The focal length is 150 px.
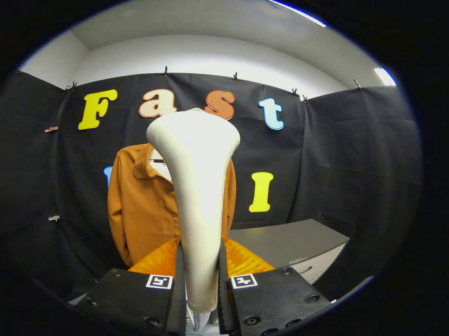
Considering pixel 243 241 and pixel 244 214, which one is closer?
pixel 243 241

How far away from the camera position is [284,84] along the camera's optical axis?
3.645ft

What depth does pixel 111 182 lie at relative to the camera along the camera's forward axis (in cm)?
40.2

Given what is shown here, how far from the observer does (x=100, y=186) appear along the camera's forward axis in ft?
2.189

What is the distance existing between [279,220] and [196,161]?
1198 millimetres

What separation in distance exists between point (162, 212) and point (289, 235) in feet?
1.684

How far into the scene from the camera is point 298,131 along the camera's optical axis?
1113 mm

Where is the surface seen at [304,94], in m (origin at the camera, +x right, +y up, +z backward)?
(0.804, 0.817, -1.175)

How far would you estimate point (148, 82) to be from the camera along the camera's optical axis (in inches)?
30.16

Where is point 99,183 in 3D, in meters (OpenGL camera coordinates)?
(-0.718, -0.094, -0.666)

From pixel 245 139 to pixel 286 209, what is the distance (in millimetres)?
703

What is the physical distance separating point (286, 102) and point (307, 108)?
0.764 ft

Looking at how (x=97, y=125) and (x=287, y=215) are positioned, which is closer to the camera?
(x=97, y=125)

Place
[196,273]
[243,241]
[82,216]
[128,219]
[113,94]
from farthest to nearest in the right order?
[113,94], [82,216], [243,241], [128,219], [196,273]

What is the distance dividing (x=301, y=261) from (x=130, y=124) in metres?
1.096

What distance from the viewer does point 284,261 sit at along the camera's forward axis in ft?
1.201

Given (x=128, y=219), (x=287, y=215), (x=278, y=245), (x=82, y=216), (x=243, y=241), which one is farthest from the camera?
(x=287, y=215)

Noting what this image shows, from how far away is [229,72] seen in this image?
3.139ft

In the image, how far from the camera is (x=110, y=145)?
69.8 cm

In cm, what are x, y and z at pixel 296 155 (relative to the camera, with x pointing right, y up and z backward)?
(57.3, 11.2, -112.2)

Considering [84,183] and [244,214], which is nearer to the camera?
[84,183]

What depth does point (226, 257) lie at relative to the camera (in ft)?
0.316

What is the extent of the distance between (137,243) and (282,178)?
1.018 m
